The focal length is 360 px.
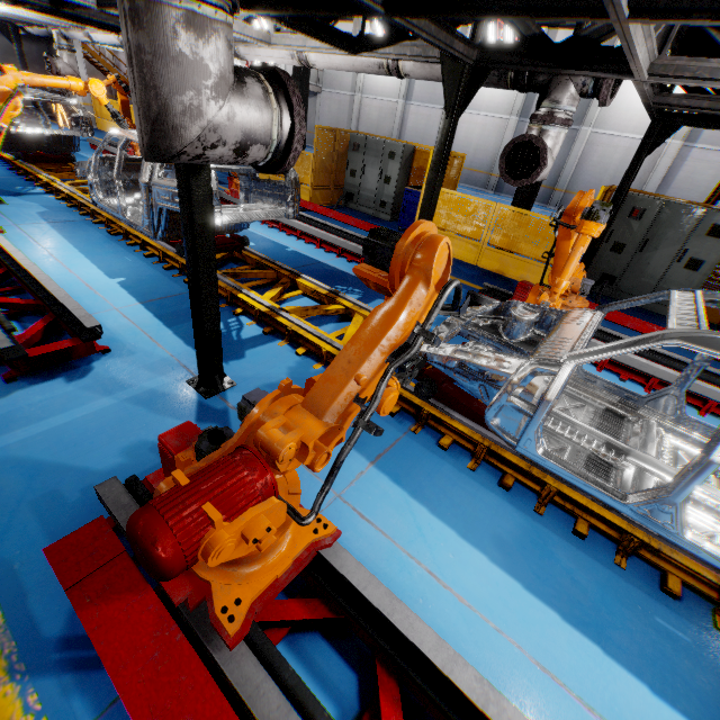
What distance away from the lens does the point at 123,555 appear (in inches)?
70.7

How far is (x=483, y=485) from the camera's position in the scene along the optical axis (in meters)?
3.30

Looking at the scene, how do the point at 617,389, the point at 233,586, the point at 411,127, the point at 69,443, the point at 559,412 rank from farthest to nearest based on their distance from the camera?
the point at 411,127 → the point at 617,389 → the point at 559,412 → the point at 69,443 → the point at 233,586

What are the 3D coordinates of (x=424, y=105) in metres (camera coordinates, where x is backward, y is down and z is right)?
(-23.95, -16.95, 4.30)

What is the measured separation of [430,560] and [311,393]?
1693 mm

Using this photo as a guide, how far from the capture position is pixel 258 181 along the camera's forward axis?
20.8 ft

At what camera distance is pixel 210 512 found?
1.41 m

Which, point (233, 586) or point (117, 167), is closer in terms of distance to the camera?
point (233, 586)

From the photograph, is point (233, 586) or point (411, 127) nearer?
point (233, 586)

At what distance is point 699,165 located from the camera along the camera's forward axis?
17219mm

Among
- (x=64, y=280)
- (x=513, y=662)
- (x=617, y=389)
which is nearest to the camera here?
(x=513, y=662)

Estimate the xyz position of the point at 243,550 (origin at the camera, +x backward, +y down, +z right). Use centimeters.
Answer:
(-157, 83, -51)

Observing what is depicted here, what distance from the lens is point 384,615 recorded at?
1.96m

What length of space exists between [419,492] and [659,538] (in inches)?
74.2

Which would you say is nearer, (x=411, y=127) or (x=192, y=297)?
(x=192, y=297)

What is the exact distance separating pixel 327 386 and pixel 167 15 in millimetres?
1765

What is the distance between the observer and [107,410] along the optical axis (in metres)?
3.34

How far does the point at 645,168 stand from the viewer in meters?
18.4

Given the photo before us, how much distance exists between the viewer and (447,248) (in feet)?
6.15

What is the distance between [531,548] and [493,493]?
1.69 feet

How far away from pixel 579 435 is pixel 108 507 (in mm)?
3852

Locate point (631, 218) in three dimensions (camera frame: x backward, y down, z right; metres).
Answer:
(-7.91, -3.10, 5.97)

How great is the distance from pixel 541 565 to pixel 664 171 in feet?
75.9
